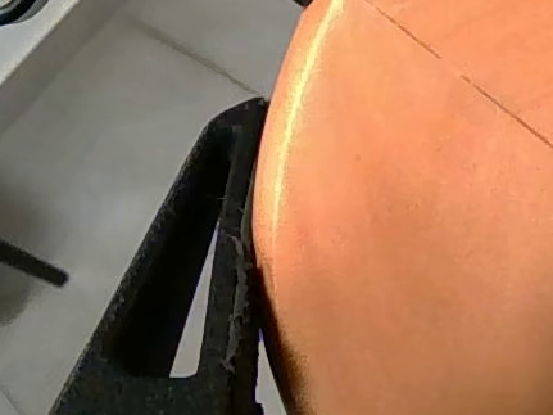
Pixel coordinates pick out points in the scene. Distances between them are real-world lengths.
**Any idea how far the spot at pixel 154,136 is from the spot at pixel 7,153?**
0.34 metres

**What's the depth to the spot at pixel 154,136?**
1.41 metres

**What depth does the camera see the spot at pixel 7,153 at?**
1.58 metres

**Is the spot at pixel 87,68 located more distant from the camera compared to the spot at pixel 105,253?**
yes

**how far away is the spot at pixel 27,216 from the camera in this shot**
1.48 metres

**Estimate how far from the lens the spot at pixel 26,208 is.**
1.50 metres

